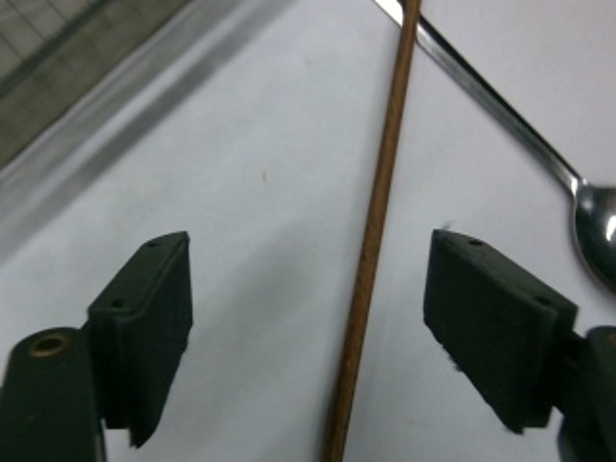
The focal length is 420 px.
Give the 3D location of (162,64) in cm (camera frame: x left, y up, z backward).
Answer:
(5.1, 5.9, -14.3)

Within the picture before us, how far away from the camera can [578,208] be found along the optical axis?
0.149 meters

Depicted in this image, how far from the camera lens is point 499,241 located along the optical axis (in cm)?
14.7

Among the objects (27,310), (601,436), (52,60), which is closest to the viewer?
(601,436)

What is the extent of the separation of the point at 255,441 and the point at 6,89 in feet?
0.430

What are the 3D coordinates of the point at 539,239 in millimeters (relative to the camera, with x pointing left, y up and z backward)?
(-79, -3, -148)

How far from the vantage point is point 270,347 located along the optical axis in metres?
0.140

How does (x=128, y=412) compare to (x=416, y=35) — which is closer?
(x=128, y=412)

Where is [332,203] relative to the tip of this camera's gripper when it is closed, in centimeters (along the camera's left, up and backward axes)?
(-0.7, 1.6, -3.1)

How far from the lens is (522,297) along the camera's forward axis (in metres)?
0.073

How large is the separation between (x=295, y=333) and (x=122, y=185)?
0.257 ft

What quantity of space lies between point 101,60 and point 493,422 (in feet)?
0.577

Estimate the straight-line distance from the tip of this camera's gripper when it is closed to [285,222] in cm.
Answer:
3.2

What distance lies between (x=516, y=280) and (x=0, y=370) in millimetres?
157

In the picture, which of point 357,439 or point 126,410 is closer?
point 126,410

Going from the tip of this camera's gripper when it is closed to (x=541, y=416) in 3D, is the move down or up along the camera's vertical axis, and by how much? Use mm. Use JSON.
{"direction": "down", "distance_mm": 25}

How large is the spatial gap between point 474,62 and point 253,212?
9.4 centimetres

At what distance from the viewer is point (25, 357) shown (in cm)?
5.9

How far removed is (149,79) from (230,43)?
3.1cm

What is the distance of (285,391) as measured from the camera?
139 mm

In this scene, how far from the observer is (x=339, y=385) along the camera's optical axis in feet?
0.458

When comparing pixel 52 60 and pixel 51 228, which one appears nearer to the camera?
pixel 52 60

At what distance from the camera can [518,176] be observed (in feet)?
0.490

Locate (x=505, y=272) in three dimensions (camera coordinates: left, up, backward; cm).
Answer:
(-3.7, -0.8, -8.2)

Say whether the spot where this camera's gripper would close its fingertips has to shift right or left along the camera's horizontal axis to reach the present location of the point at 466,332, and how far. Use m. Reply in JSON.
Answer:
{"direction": "right", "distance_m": 0.031}

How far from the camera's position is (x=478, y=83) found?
150 mm

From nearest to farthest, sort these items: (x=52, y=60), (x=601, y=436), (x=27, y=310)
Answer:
(x=601, y=436)
(x=52, y=60)
(x=27, y=310)
